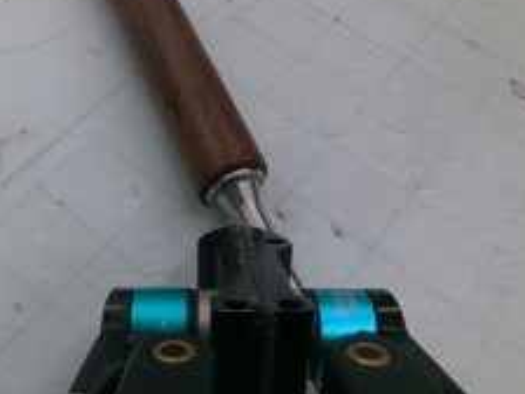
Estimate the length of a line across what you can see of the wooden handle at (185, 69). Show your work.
True size ~ 1.6 cm
Opposite edges: (150, 85), (208, 59)
Size in pixels = sqrt((208 - 150)**2 + (85 - 59)**2) = 64 px
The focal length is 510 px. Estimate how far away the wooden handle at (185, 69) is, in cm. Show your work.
Distance = focal length * true size / size in pixels = 510 * 1.6 / 64 = 12.8 cm
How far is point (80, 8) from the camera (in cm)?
15.4
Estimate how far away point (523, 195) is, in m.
0.127
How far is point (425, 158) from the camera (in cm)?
13.2
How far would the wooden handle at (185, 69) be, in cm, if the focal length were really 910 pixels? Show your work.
Distance = focal length * true size / size in pixels = 910 * 1.6 / 64 = 22.8 cm
